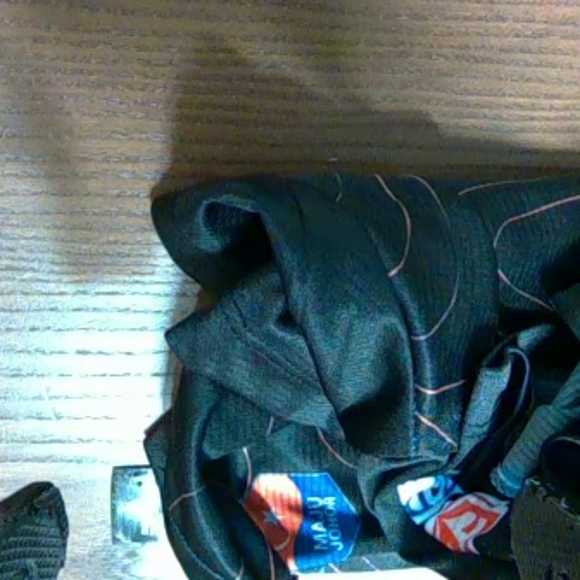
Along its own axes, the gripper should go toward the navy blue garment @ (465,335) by 4.2 centimeters to the right and 0.9 centimeters up.
